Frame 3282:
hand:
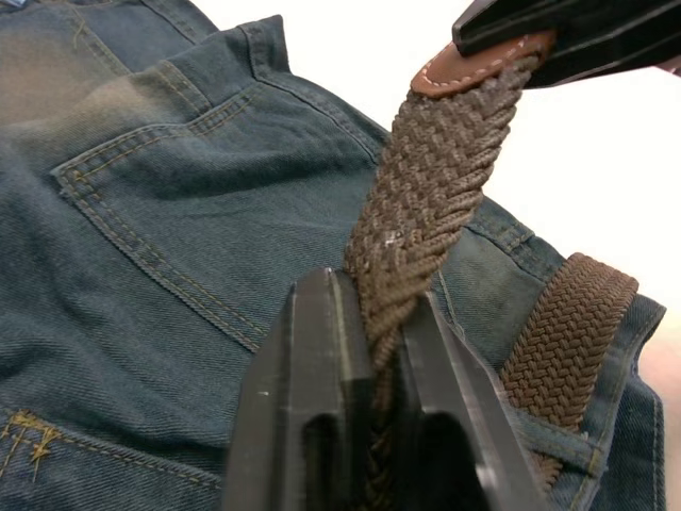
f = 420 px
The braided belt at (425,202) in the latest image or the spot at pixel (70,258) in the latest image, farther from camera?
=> the spot at pixel (70,258) in the latest image
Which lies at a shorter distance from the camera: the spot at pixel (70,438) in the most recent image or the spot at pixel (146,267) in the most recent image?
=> the spot at pixel (70,438) in the most recent image
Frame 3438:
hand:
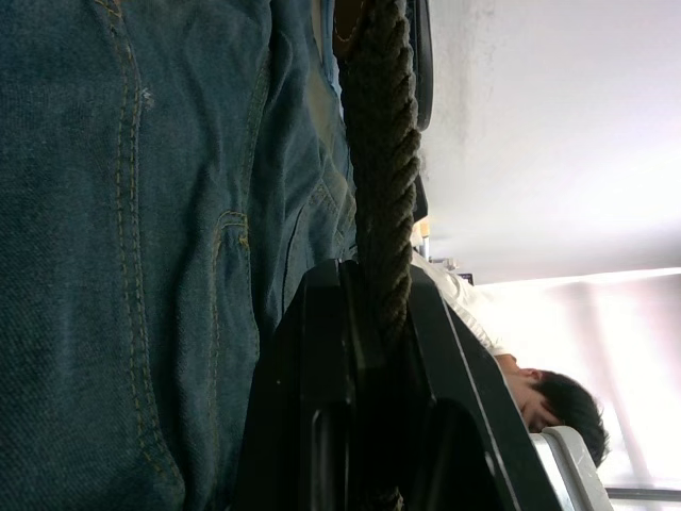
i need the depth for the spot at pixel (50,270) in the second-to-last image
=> 0.169 metres
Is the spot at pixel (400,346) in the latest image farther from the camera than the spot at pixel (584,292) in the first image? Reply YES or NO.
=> NO
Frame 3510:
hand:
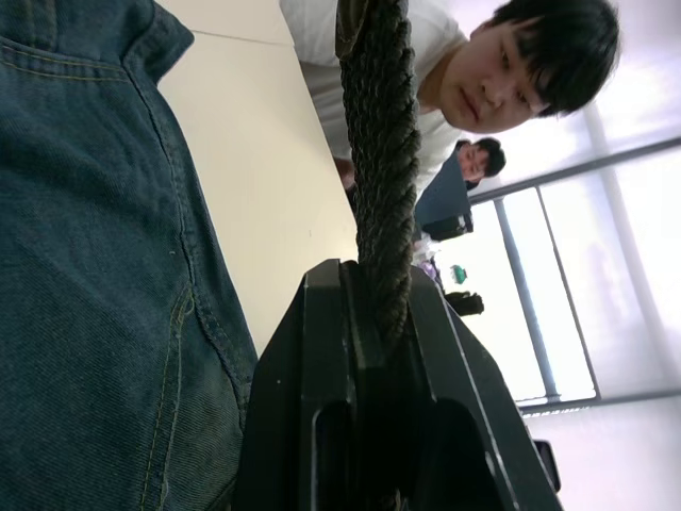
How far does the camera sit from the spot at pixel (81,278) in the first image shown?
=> 0.171 metres
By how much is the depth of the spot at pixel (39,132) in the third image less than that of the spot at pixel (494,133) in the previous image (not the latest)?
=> 0.869 metres
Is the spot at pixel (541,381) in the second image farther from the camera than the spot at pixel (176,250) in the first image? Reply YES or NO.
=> YES
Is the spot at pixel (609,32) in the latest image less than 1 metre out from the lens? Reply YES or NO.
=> YES
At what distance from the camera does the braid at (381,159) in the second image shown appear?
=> 0.068 metres
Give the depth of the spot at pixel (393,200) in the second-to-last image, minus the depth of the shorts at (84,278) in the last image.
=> -0.105 metres
